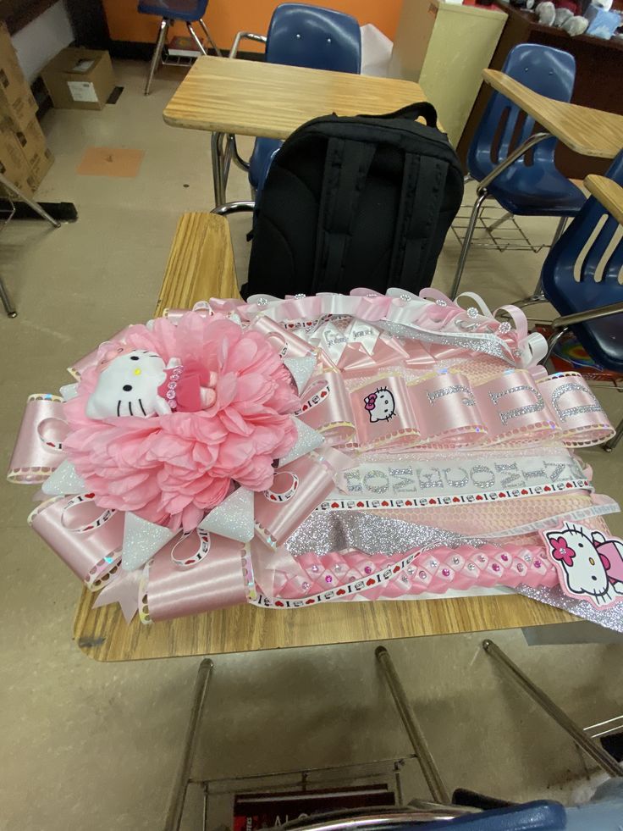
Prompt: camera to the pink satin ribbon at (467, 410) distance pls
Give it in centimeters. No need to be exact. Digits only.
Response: 58

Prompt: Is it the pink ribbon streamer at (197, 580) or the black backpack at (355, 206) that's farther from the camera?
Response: black backpack

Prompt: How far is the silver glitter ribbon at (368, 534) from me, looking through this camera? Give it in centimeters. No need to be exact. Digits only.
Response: 53

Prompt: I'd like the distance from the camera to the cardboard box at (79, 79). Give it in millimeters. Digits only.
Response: 2363

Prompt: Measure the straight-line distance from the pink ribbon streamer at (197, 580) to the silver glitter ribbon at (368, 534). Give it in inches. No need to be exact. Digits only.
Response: 7

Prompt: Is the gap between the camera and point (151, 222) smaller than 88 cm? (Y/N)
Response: N

